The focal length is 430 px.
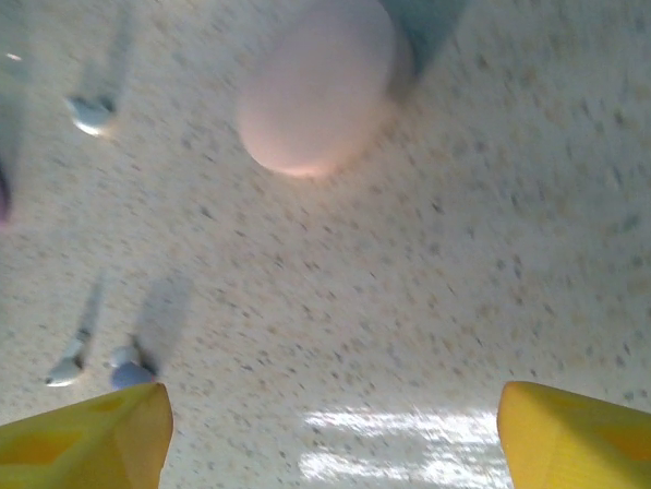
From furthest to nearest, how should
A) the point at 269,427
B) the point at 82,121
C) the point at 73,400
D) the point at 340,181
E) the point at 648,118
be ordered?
1. the point at 73,400
2. the point at 82,121
3. the point at 269,427
4. the point at 340,181
5. the point at 648,118

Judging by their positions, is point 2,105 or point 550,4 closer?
point 550,4

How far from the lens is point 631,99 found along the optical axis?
10.9cm

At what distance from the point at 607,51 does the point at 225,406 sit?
186 millimetres

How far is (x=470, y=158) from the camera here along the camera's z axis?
13.0cm

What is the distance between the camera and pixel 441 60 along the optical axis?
0.432 feet

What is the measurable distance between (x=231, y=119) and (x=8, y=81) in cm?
17.5

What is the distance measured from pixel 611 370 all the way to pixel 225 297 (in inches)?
5.46

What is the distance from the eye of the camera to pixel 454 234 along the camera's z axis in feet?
0.44

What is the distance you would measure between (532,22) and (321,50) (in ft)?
0.20

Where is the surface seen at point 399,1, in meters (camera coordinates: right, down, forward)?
(0.024, -0.078, 0.136)

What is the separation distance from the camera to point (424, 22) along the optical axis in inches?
5.24

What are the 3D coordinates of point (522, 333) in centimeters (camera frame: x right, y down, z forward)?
(5.9, 2.6, 12.6)

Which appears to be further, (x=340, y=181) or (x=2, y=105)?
(x=2, y=105)

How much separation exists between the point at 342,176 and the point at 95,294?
15.7 cm

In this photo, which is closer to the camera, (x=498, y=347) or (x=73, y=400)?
(x=498, y=347)

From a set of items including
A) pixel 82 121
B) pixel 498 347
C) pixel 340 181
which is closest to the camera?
pixel 498 347

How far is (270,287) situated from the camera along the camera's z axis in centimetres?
17.0

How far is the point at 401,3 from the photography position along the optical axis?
0.446 ft

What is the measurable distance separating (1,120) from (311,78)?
236mm

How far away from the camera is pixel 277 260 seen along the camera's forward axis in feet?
0.55

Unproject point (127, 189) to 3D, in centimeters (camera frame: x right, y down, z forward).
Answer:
(-9.6, -2.7, 20.7)

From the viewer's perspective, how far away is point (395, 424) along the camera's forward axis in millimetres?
148
